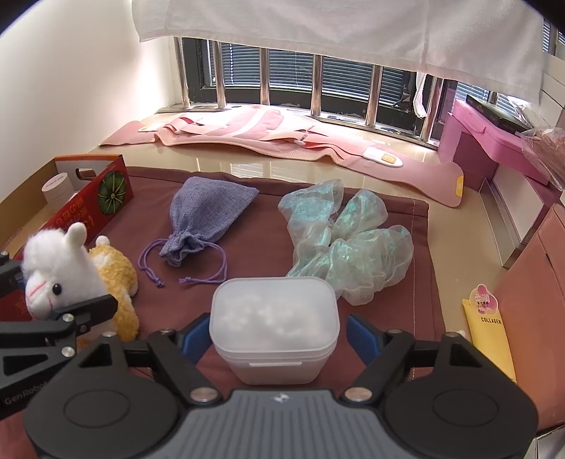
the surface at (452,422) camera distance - 1.6 inches
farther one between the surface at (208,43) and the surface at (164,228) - the surface at (208,43)
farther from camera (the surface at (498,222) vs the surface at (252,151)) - the surface at (252,151)
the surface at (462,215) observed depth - 12.5 inches
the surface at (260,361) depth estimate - 4.7 inches
